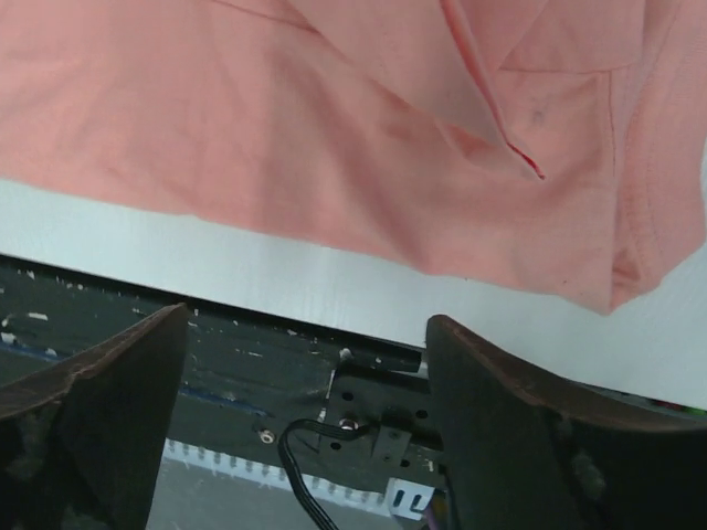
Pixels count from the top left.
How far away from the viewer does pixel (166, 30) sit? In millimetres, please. about 188 mm
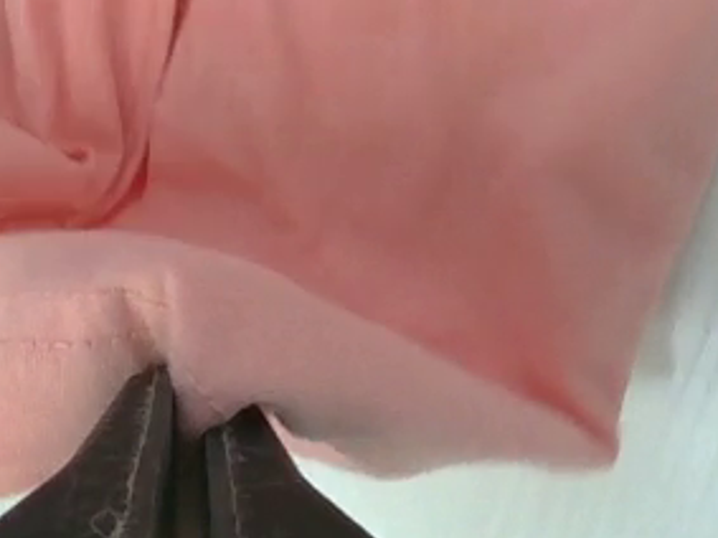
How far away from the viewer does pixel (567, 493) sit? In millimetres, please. about 233 mm
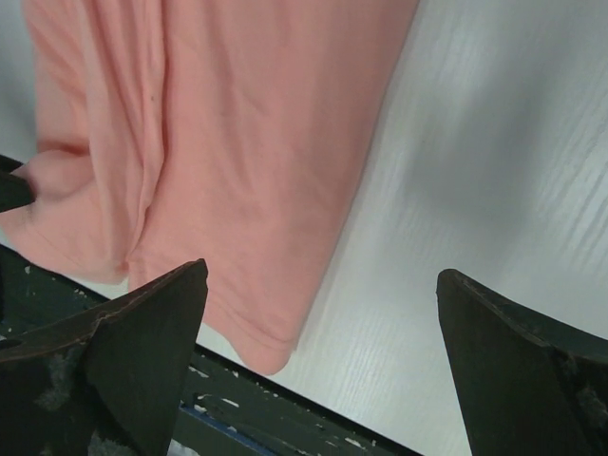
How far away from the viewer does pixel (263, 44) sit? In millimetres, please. about 183 mm
